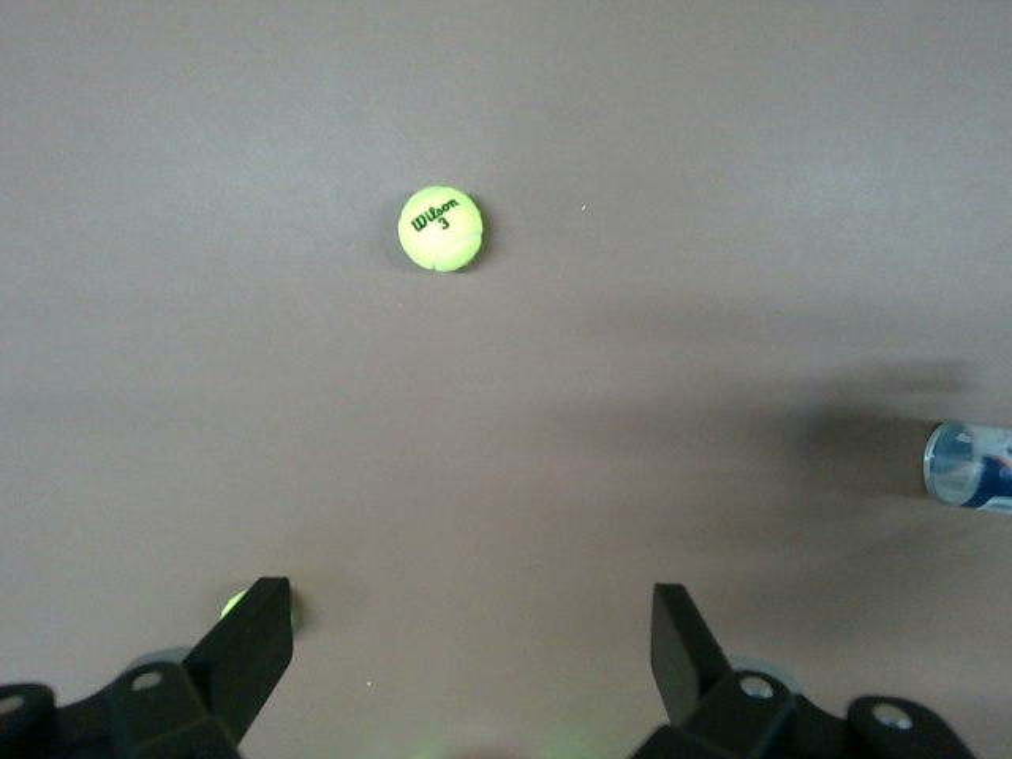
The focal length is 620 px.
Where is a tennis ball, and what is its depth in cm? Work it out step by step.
Location: (440, 228)
Edges: (399, 229), (483, 229)
Apparent span = 483 - 399 = 84 px
True span ≈ 6.7 cm
Depth = focal length × true span / apparent span = 620 × 6.7 / 84 = 49.5 cm
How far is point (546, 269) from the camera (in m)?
0.547
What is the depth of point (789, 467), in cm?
58.6
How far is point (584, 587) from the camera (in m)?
0.618
